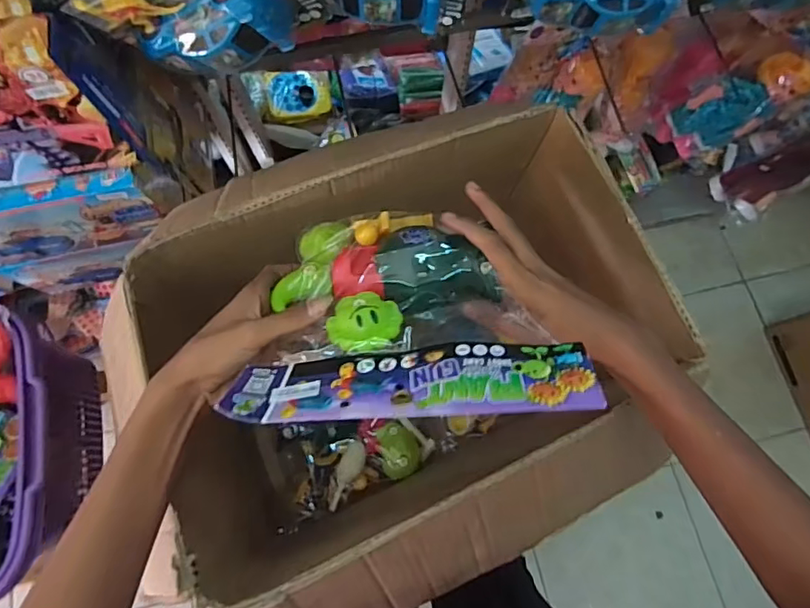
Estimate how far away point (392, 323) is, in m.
0.389
